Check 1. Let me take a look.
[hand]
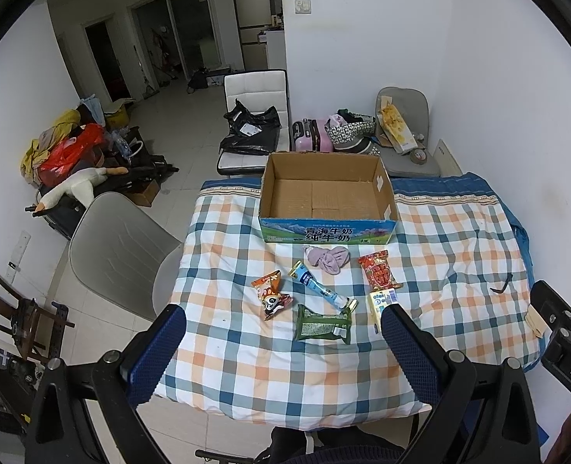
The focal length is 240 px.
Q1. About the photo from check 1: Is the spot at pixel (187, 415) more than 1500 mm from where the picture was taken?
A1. No.

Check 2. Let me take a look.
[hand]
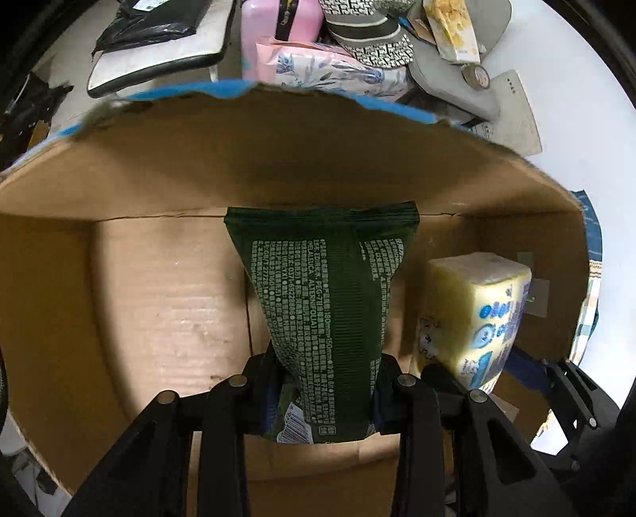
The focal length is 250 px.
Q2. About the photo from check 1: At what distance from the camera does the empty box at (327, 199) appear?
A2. 701 mm.

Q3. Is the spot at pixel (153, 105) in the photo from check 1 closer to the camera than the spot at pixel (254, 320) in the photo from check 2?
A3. No.

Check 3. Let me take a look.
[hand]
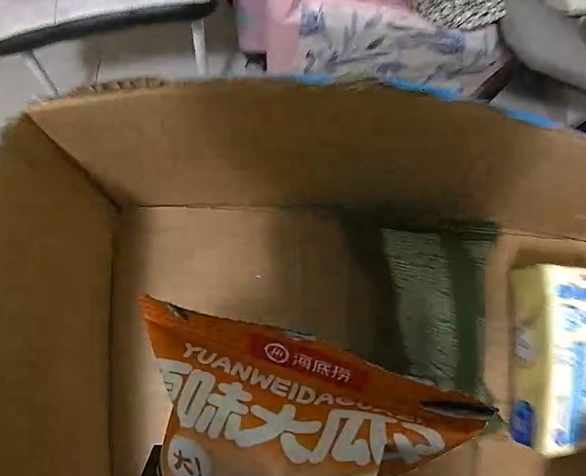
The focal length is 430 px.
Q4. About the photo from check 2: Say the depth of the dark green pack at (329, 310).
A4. 82 mm.

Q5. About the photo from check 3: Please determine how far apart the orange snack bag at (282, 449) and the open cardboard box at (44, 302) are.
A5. 102 mm.

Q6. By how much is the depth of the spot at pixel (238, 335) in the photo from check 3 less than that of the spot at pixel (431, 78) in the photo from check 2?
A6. 406 mm.

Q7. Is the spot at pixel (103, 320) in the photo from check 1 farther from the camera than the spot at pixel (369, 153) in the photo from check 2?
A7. Yes.

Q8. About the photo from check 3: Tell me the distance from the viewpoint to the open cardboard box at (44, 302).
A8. 130 mm.

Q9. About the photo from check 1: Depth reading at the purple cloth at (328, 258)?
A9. 563 mm.

